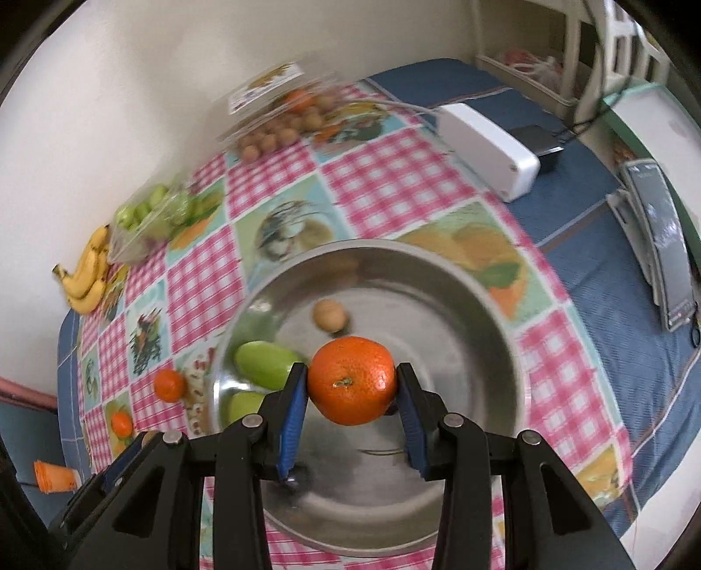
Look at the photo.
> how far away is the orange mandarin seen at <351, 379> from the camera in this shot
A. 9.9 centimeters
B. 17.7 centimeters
A
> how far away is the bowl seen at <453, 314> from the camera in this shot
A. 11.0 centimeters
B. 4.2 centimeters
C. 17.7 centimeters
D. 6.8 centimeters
C
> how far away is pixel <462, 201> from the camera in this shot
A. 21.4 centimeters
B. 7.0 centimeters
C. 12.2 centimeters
A
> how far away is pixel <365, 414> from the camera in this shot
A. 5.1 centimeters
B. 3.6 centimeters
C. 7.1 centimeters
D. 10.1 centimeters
D
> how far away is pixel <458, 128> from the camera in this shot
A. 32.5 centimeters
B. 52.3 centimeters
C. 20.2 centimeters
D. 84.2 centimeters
C
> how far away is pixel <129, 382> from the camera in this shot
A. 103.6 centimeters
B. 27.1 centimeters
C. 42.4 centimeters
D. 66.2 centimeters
B
